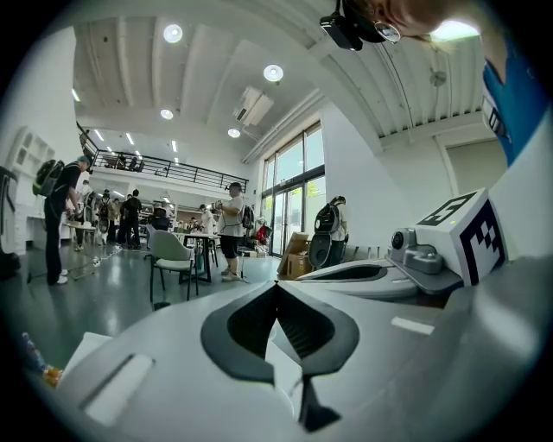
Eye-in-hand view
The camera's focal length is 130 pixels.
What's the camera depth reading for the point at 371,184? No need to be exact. It's about 7 ft away.
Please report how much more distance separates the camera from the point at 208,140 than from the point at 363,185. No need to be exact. The point at 208,140 sits 10 ft further back.
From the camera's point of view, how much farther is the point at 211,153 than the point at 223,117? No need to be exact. Close to 3 ft.
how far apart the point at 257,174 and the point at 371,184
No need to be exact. 15 ft
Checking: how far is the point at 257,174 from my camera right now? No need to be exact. The depth is 19 ft.
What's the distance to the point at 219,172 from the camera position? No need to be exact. The depth is 19 ft.
